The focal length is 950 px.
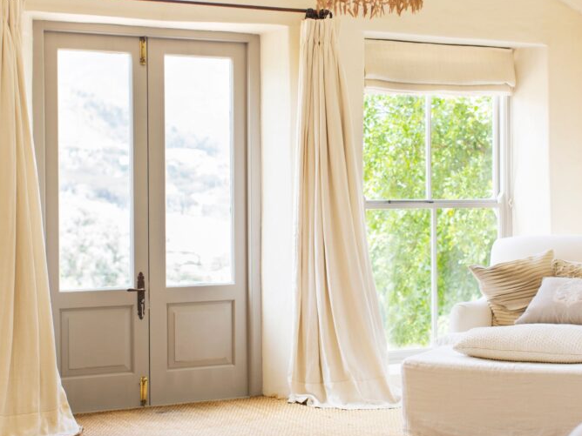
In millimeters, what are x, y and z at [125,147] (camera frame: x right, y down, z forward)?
(-846, -360, 4868)

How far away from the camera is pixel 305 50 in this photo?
4.83 meters

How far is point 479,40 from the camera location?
211 inches

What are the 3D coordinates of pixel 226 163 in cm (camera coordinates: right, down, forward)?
(-34, -29, 509)

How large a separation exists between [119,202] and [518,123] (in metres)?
2.44

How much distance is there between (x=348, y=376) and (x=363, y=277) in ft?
1.67

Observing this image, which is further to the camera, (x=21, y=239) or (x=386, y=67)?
(x=386, y=67)

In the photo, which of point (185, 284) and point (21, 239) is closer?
point (21, 239)

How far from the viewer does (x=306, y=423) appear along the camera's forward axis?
4.46 metres

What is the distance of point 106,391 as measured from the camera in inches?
191

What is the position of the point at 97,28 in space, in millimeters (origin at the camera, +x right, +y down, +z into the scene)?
(-963, -944, 4741)

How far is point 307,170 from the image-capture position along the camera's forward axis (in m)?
4.81

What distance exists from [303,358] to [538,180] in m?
1.82

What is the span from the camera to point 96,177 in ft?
15.8

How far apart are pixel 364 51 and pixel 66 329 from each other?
7.06ft

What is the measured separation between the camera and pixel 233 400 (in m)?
5.04

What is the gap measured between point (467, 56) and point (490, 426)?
2.40m

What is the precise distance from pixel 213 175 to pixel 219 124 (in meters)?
0.28

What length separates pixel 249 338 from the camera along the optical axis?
202 inches

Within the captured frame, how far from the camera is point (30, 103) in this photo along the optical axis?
441 cm

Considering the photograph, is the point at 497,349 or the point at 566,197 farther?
the point at 566,197
